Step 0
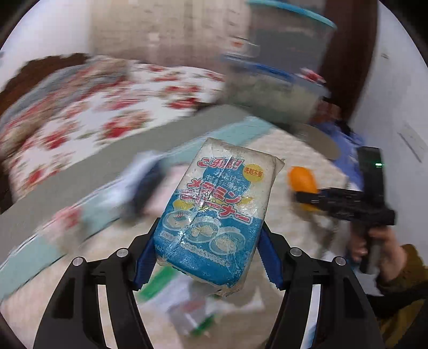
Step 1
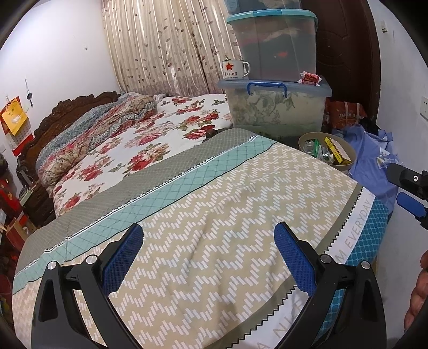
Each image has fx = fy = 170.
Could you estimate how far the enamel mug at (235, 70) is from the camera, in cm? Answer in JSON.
{"answer_cm": 54.3}

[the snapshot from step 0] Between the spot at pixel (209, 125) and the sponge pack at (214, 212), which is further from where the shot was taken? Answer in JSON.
{"answer": "spot at pixel (209, 125)"}

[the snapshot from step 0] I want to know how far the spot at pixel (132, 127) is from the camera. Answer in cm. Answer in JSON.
{"answer_cm": 55.6}

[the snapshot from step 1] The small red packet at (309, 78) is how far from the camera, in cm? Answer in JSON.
{"answer_cm": 41.3}

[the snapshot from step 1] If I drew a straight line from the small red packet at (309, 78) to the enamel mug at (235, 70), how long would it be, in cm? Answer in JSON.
{"answer_cm": 29.0}

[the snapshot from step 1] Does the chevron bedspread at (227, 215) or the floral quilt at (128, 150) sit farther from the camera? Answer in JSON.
{"answer": "floral quilt"}

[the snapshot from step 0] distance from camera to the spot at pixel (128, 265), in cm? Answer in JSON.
{"answer_cm": 6.4}

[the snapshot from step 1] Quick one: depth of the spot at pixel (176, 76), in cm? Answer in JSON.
{"answer_cm": 142.5}

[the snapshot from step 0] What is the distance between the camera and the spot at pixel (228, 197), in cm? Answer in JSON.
{"answer_cm": 10.2}

